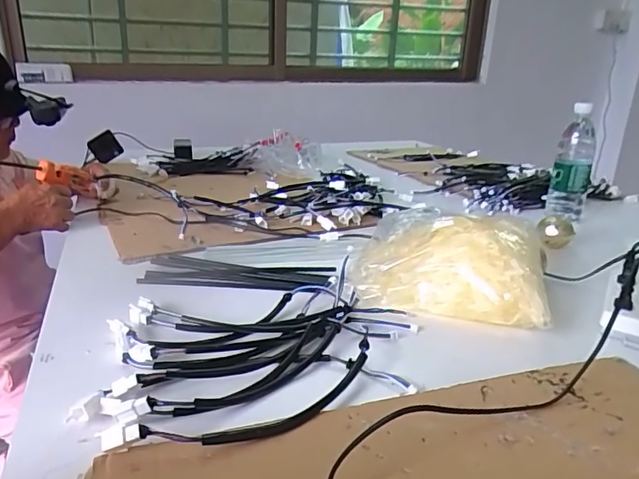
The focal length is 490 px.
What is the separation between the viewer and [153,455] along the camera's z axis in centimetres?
36.8

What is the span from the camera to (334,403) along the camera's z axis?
44.1 cm

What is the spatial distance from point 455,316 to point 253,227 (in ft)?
1.373

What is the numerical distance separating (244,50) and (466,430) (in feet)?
7.051

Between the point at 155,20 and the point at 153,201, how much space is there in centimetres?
162.7

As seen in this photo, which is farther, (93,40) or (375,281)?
(93,40)

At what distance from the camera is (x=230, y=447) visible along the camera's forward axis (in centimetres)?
37.8

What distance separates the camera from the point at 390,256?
67.5cm

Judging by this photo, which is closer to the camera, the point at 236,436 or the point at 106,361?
the point at 236,436

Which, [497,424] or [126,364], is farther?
[126,364]

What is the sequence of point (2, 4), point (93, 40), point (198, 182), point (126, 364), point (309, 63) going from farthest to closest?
point (309, 63), point (93, 40), point (2, 4), point (198, 182), point (126, 364)

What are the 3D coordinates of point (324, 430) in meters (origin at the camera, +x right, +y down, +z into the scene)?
(0.004, 0.157, 0.406)

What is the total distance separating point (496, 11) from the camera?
8.504 feet

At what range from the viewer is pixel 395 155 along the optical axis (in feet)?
5.475

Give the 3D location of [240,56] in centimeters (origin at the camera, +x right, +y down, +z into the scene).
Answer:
(-36.7, -85.5, 227.1)

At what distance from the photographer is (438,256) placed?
64.1 centimetres

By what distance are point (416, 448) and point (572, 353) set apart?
0.848ft

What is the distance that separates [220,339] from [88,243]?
41.9cm

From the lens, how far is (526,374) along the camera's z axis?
50.2cm

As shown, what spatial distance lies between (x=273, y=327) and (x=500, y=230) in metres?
0.336

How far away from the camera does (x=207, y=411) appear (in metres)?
0.426

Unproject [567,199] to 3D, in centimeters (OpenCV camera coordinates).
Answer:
(49.5, -8.0, 102.7)

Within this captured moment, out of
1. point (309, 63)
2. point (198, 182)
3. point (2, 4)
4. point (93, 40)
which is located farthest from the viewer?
point (309, 63)
